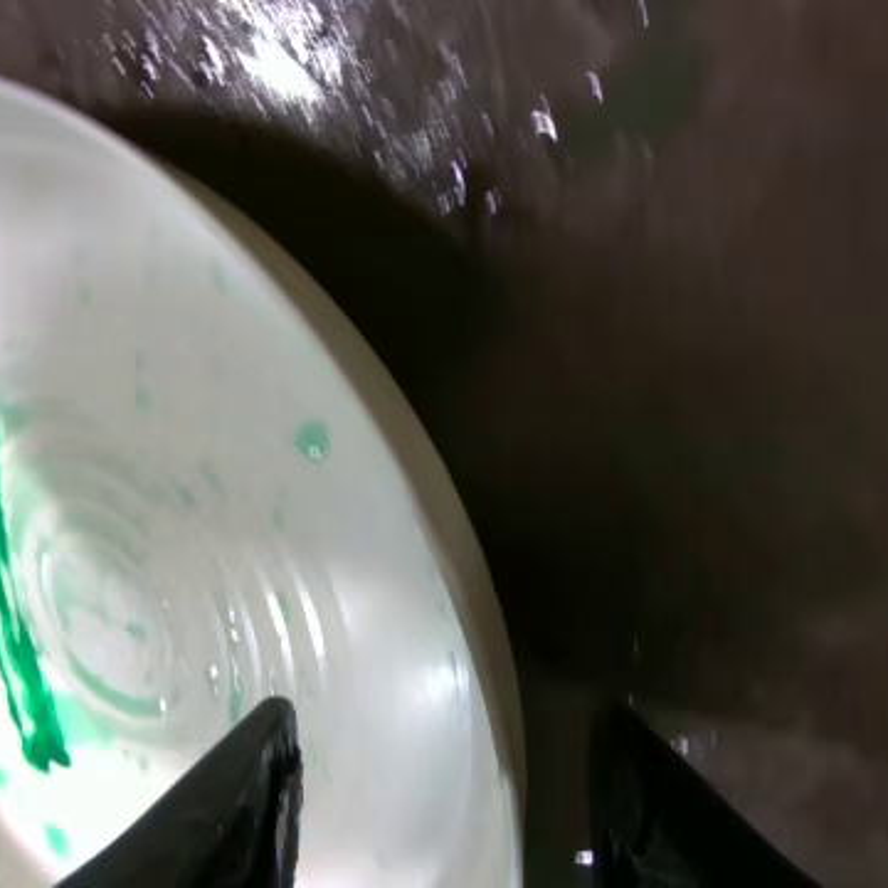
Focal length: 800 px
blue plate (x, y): Not in this picture
